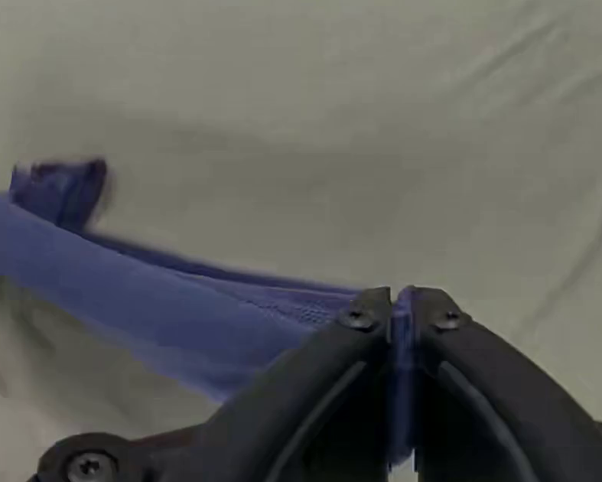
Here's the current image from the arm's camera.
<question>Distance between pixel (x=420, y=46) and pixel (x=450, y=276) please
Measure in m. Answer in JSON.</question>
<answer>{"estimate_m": 0.364}</answer>
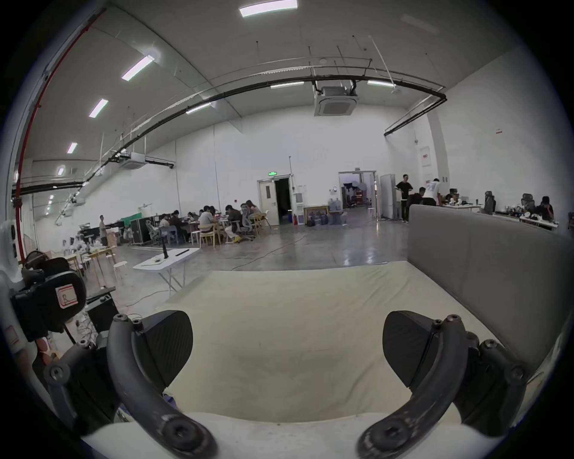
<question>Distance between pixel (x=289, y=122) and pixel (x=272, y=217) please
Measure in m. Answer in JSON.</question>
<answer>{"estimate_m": 4.386}</answer>
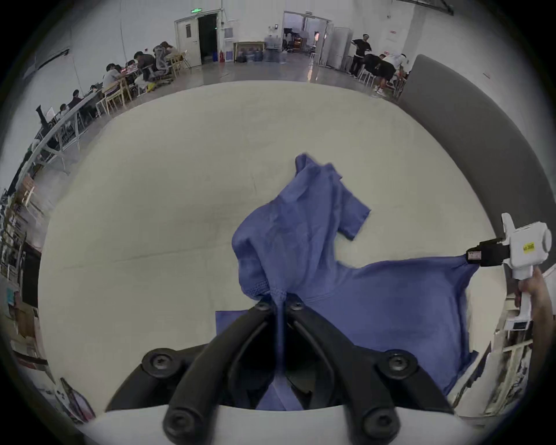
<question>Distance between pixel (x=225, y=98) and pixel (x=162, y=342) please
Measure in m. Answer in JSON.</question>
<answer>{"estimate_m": 0.749}</answer>
